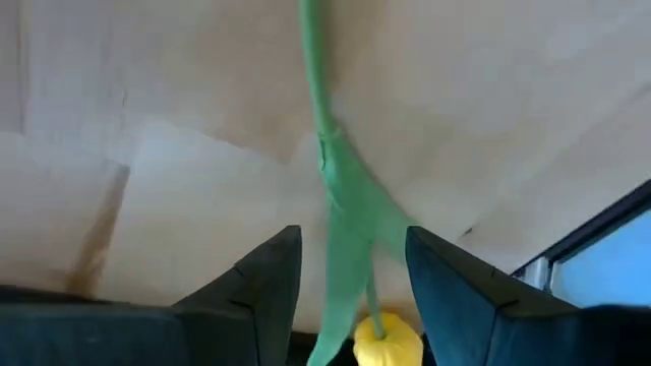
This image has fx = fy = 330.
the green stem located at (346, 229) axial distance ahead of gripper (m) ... 0.026
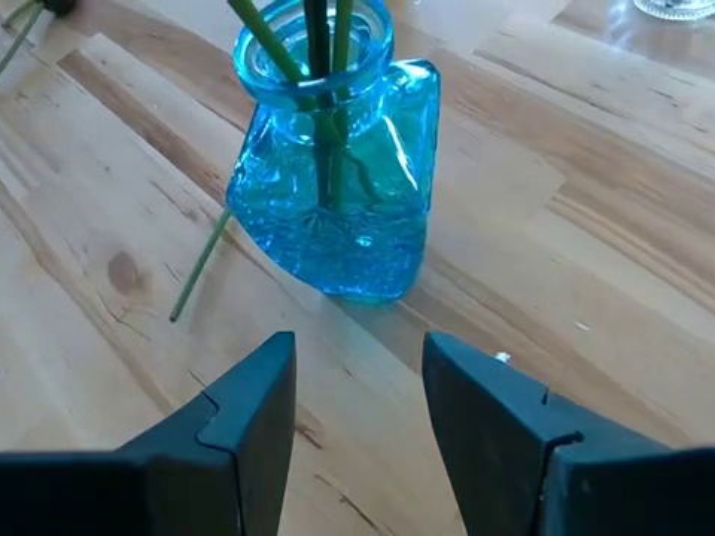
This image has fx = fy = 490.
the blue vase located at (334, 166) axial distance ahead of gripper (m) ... 0.060
